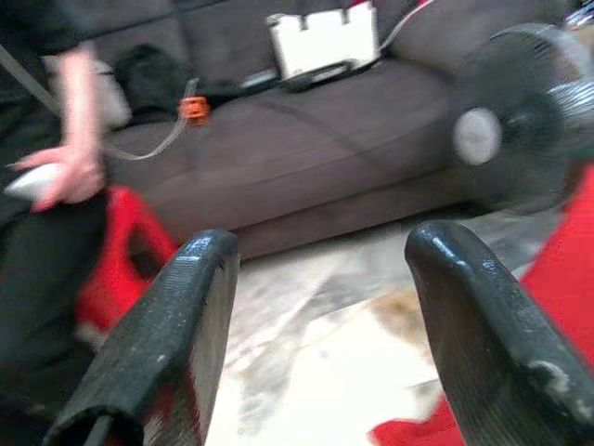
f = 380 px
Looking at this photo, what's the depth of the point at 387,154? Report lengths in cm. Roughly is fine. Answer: 87 cm or so.
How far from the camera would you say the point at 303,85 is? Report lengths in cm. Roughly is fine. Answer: That's 95 cm.
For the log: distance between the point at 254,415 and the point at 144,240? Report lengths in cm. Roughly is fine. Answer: 46 cm or so.
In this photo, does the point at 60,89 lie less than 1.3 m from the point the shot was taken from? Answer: Yes.
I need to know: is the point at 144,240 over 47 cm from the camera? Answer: Yes.
